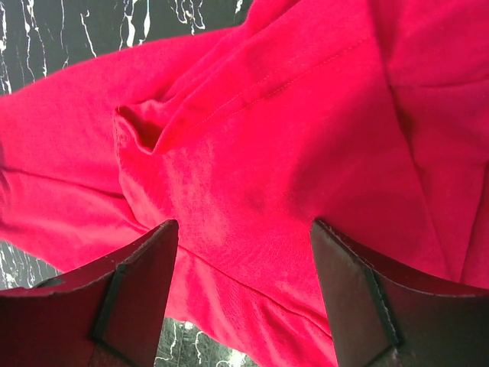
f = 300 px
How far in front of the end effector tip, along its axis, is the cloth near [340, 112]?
2.1 cm
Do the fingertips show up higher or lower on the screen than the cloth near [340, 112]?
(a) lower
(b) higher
a
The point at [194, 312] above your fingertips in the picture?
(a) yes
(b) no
b
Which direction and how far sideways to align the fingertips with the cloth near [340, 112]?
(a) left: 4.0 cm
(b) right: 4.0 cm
b
